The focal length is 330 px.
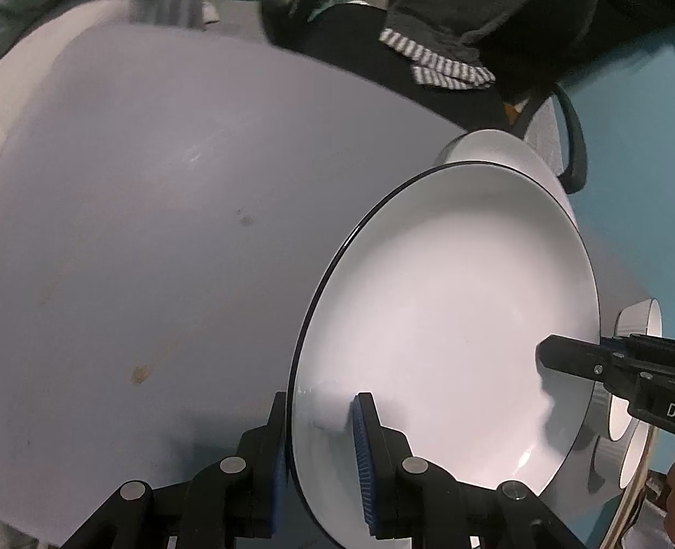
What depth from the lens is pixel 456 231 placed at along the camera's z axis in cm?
12.6

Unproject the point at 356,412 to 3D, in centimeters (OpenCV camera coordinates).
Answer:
(0.7, 4.6, 10.5)

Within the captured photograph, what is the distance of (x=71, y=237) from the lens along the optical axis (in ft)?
0.47

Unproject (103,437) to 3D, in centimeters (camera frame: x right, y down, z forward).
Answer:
(-13.4, 8.9, 13.9)

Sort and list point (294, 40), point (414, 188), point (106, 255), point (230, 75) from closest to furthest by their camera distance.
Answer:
point (414, 188) < point (106, 255) < point (230, 75) < point (294, 40)

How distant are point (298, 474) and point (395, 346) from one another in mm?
58

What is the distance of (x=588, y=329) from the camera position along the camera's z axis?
0.473 ft

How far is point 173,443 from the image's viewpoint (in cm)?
15.4

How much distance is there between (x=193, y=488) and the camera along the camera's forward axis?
0.196 ft

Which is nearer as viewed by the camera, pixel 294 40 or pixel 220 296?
pixel 220 296

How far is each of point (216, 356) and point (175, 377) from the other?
26 millimetres

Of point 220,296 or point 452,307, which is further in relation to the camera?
point 220,296

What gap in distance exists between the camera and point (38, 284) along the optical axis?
134mm

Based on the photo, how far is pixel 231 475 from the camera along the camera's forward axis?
6.6 centimetres

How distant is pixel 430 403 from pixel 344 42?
58.8 centimetres

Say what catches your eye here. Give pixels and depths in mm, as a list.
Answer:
- bench (133,248): 158 mm
- desk (133,275): 157 mm

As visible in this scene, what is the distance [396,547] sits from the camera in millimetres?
98

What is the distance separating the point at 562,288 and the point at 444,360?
0.08 metres
